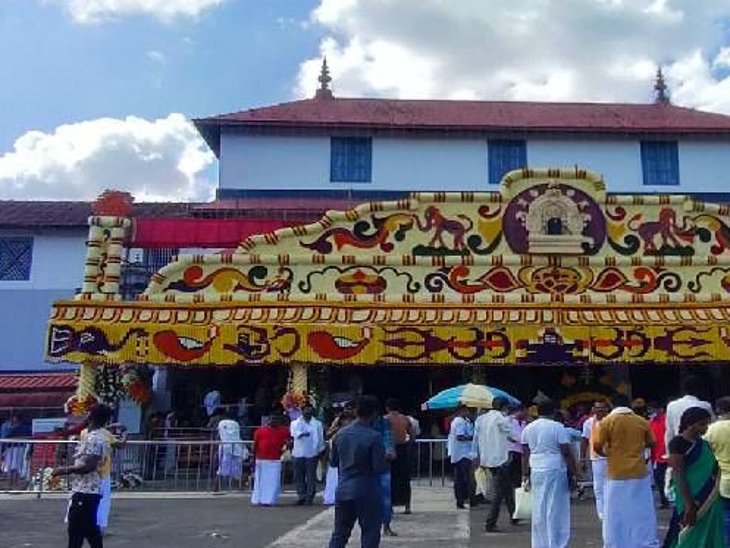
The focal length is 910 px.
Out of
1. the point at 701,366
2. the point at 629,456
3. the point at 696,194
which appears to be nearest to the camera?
the point at 629,456

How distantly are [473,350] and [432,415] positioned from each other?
4.56 meters

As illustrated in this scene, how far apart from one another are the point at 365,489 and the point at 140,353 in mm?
10239

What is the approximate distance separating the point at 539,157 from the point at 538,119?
1.26 metres

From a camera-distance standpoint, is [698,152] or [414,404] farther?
[698,152]

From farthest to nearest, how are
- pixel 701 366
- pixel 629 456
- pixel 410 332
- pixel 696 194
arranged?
pixel 696 194
pixel 701 366
pixel 410 332
pixel 629 456

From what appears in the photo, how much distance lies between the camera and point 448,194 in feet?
58.2

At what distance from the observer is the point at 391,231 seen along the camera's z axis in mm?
17725

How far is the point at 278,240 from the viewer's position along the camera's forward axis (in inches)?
702

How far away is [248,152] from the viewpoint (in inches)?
1033

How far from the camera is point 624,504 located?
908cm

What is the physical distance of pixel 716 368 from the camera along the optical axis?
19.7m

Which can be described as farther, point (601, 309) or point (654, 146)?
point (654, 146)

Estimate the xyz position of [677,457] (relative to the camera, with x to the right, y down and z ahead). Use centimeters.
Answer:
(250, 145, 709)

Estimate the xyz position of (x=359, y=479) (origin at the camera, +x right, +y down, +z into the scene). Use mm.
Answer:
(-16, 1679, 7651)

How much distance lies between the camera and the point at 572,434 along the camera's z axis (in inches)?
443

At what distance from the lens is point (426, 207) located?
17702mm

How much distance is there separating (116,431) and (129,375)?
1.12 metres

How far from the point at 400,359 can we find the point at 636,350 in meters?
4.33

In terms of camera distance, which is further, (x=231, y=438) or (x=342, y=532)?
(x=231, y=438)

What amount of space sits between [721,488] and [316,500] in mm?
9246

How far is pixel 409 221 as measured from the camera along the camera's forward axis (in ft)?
58.1

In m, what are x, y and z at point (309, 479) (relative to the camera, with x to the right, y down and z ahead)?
(-0.82, 3.23, 14.83)
